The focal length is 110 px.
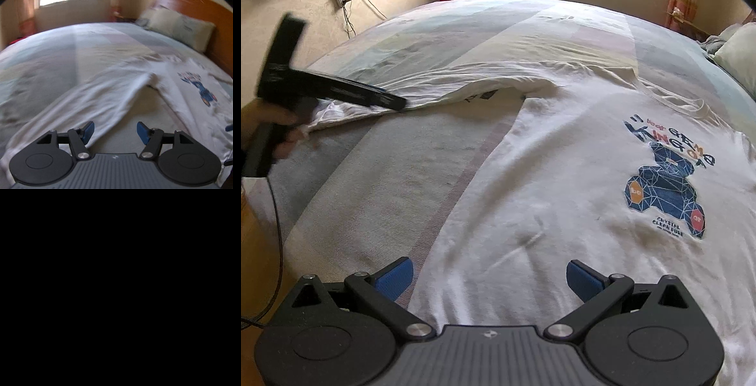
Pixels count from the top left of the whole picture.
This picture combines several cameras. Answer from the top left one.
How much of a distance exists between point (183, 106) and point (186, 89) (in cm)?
9.0

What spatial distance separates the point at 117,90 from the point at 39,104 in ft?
0.604

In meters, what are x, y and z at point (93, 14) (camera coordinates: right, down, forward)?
(-0.447, -1.706, 1.704)

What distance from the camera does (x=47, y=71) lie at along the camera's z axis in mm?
289

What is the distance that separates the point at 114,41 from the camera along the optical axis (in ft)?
1.640

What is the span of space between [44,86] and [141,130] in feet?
0.856

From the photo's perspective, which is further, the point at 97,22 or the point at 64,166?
the point at 97,22

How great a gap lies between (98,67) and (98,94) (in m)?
0.119

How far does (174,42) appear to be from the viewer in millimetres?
688

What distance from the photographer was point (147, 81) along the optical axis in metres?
0.253

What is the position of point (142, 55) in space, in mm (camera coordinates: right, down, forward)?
(108, -171, 402)

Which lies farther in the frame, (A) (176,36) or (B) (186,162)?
(A) (176,36)

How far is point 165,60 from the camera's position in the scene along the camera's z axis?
39.3 cm

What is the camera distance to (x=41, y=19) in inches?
52.89

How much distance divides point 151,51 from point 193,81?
235 mm

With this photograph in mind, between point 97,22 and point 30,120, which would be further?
point 97,22

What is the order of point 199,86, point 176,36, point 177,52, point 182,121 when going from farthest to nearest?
point 176,36, point 177,52, point 199,86, point 182,121

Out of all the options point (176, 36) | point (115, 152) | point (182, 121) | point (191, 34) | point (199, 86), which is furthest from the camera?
point (176, 36)

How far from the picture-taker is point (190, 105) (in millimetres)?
234

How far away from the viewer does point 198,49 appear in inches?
25.57

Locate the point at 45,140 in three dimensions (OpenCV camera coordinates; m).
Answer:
(-0.061, 0.037, 0.076)

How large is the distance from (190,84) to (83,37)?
1.897 feet

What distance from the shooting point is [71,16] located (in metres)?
1.578
